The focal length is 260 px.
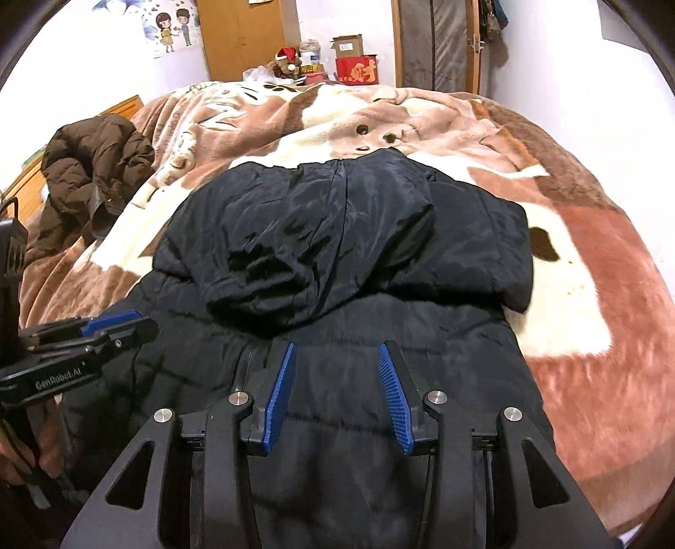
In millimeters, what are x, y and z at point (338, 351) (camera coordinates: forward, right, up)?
(210, 3, -56)

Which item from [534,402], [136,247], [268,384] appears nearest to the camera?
[268,384]

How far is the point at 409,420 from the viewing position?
69 millimetres

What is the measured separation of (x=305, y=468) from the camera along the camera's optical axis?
0.473 ft

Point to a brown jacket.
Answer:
(93,168)

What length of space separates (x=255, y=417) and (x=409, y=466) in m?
0.130

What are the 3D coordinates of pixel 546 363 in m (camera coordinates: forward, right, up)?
(0.197, 0.223, -0.085)

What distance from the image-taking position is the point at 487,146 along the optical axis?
1.664ft

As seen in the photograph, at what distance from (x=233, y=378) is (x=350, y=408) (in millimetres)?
101

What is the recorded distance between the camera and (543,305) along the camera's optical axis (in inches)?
9.12

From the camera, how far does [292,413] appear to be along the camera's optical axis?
17.3 centimetres

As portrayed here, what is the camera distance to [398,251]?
0.241 m

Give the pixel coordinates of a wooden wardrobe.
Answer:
(244, 38)

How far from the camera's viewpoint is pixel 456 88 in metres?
2.096

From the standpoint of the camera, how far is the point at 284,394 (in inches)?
3.46

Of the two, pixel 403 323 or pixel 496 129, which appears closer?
pixel 403 323

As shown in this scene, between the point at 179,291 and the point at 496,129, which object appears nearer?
the point at 179,291

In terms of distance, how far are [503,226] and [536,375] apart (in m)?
0.167

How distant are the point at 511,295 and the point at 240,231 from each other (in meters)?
0.290
